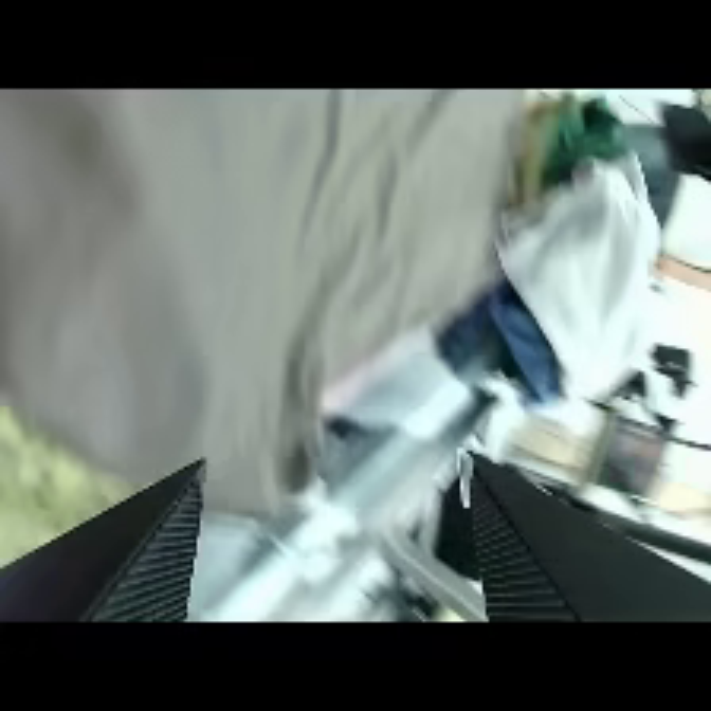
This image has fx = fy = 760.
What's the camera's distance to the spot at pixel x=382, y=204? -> Relative to the camera, the spot at pixel x=382, y=204 sits at a depth of 50.6 cm.
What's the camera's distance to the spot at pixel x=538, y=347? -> Relative to the camera, the spot at pixel x=538, y=347 sits at a depth of 87.6 cm.
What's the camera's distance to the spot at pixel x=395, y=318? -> Relative to the camera, the spot at pixel x=395, y=318 sits at a depth of 58.7 cm.
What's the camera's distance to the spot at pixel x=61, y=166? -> Relative to the camera, the spot at pixel x=61, y=166 sits at a depth of 26.8 cm.
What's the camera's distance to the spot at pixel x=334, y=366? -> Relative to the camera, the spot at pixel x=334, y=366 sits at a depth of 51.6 cm.
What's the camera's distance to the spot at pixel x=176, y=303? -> Relative to the camera, the spot at pixel x=176, y=303 sits at a depth of 34.5 cm.
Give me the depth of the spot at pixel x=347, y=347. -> The distance from the camera to the spot at pixel x=347, y=347 is 52.6 cm.
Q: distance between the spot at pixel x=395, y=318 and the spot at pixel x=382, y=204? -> distance from the spot at pixel x=395, y=318 to the spot at pixel x=382, y=204 is roughly 10.9 cm
